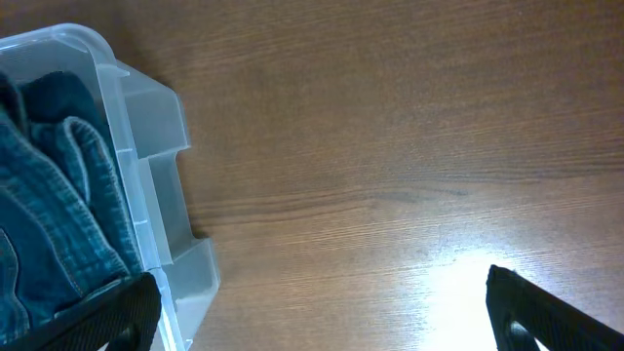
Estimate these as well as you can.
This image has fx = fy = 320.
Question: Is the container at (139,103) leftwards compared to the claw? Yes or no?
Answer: yes

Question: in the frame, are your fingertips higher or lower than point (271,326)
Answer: higher

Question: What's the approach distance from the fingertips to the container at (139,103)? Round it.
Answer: 17 centimetres

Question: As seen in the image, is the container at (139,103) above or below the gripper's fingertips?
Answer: above

